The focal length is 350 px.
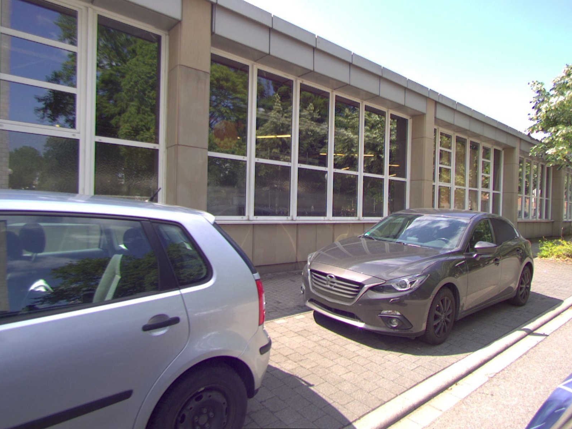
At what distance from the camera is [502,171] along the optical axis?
51.9ft

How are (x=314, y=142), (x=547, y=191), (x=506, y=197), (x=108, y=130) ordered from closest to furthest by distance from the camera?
(x=506, y=197), (x=547, y=191), (x=108, y=130), (x=314, y=142)

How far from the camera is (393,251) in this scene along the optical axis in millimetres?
4167

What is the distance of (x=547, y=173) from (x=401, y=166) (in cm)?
1406

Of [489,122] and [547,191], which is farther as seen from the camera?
[547,191]

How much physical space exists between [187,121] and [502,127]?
13232mm

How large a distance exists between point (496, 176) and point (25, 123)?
17331mm

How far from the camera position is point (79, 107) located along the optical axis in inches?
205

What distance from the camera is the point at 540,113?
33.9 feet

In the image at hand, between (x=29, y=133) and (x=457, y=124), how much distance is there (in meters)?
12.0

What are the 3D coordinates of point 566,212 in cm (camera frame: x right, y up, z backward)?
(1770, 13, -2248)

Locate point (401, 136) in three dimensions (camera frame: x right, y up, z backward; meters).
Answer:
(3.68, 2.41, -11.28)

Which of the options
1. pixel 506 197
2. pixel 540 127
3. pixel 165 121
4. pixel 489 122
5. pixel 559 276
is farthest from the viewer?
pixel 506 197

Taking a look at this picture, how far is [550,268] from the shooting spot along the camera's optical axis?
30.2ft

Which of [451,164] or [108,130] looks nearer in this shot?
[451,164]

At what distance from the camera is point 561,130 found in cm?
951

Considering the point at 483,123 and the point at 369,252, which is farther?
the point at 483,123

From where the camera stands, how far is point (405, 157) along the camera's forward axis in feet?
36.7

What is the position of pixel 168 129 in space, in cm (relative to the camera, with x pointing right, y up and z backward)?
(-198, 138, -594)

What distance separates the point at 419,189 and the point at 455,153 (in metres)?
3.18

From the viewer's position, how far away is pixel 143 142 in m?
5.82

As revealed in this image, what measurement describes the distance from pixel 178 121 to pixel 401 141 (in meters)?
7.81

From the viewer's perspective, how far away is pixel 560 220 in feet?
67.2
